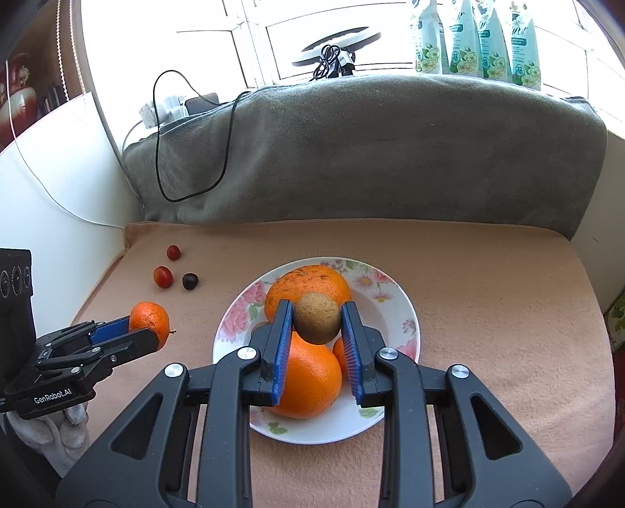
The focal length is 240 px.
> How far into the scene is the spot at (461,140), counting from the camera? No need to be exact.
20 centimetres.
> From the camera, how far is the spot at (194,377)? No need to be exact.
7 centimetres.
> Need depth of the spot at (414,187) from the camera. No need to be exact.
26 centimetres.
